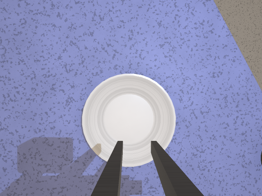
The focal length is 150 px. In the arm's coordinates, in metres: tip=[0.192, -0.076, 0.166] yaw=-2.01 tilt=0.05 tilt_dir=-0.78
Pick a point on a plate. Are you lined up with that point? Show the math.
Plate: at (128, 118)
Going straight down, the gripper lands at: (130, 121)
Error right in the picture ≈ -0.003 m
Error up in the picture ≈ 0.005 m
Picture right, in the arm's axes = (cos(yaw), sin(yaw)) = (cos(-2.01), sin(-2.01)) = (-0.425, -0.905)
Picture up, in the arm's axes = (-sin(yaw), cos(yaw)) = (0.905, -0.425)
Move = error right × picture right + error up × picture up = -0.003 × (-0.425, -0.905) + 0.005 × (0.905, -0.425) = (0.006, 0.001) m
New position = tip + move = (0.192, -0.076) + (0.006, 0.001) = (0.198, -0.075) m
Distance to move = √(0.006² + 0.001²) = 0.006 m
Lined up (within 0.02 m)? 0.006 < 0.02, so yes
